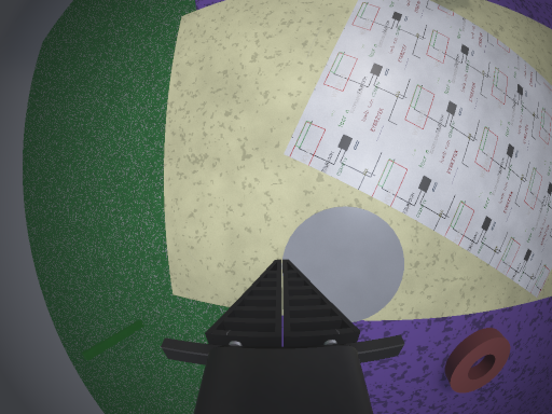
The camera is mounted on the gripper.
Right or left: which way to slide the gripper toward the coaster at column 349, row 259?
Right.
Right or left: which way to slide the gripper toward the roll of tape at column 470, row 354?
Right.
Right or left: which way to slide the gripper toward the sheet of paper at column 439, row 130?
Right.
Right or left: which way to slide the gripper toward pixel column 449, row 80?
Right.
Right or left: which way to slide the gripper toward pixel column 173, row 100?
Left.
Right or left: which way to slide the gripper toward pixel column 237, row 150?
Left.
